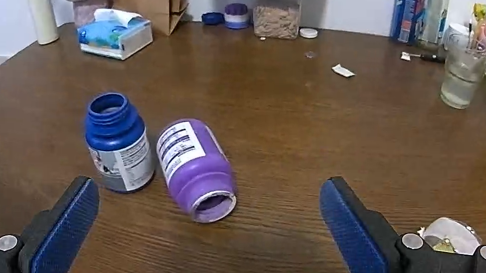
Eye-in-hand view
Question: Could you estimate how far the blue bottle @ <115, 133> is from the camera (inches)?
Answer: 10.6 in

